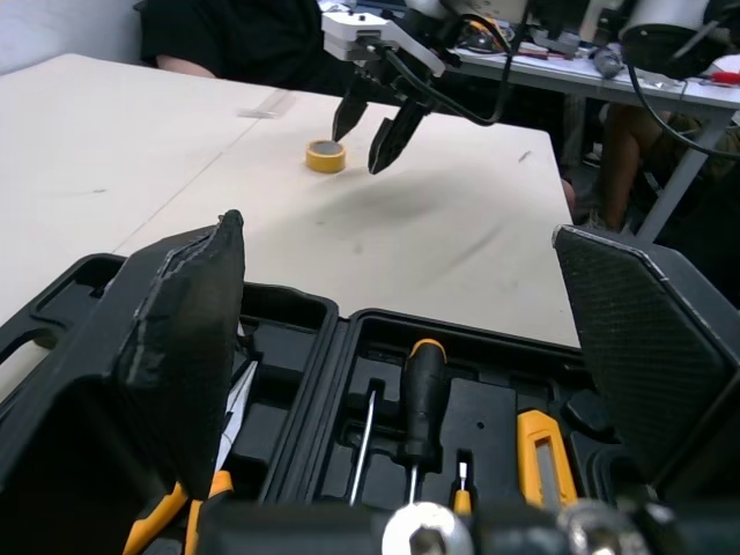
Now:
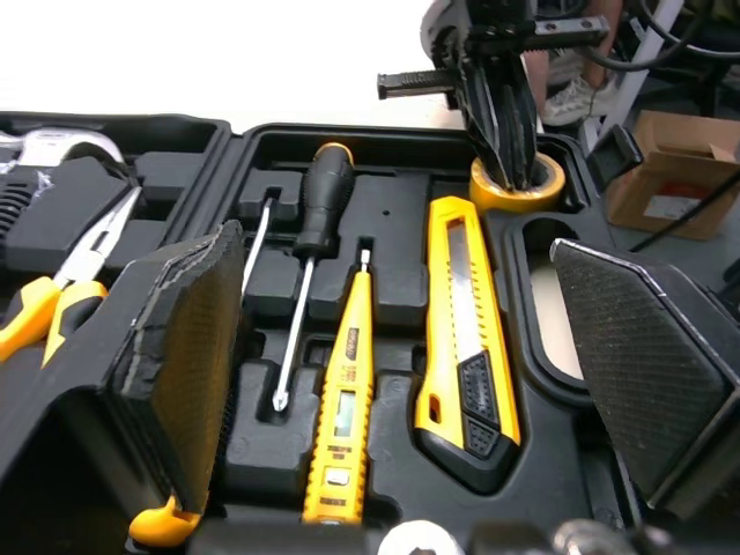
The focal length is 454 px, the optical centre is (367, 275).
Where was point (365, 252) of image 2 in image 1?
[463, 466]
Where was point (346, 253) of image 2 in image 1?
[448, 468]
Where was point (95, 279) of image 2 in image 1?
[223, 467]
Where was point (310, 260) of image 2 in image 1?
[414, 469]
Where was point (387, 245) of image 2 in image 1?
[484, 462]
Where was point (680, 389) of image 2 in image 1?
on the gripper
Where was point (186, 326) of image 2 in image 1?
on the gripper
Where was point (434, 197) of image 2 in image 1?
[521, 409]
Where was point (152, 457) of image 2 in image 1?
on the gripper
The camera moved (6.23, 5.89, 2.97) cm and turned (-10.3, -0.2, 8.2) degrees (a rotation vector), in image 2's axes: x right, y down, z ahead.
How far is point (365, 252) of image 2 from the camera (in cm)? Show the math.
Same point in image 1: (463, 466)
Lens distortion: small
With the camera's turn undone = (463, 466) rotated by (10.3, 0.2, -8.2) degrees = (479, 362)
Shift in x = 479 - 365 = 114 px
Pixels from centre = 479 - 367 = 112 px
Depth = (focal length × move right - pixels from centre × move ahead) / shift = (454 × 6.23 - 112 × 2.97) / 114 = (2828.42 - 332.64) / 114 = 2495.78 / 114 = 21.9 cm
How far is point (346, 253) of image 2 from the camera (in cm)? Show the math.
Same point in image 1: (448, 468)
Lens distortion: small
With the camera's turn undone = (448, 468) rotated by (10.3, 0.2, -8.2) degrees = (465, 365)
Shift in x = 465 - 346 = 119 px
Pixels from centre = 465 - 367 = 98 px
Depth = (focal length × move right - pixels from centre × move ahead) / shift = (454 × 6.23 - 98 × 2.97) / 119 = (2828.42 - 291.06) / 119 = 2537.36 / 119 = 21.3 cm
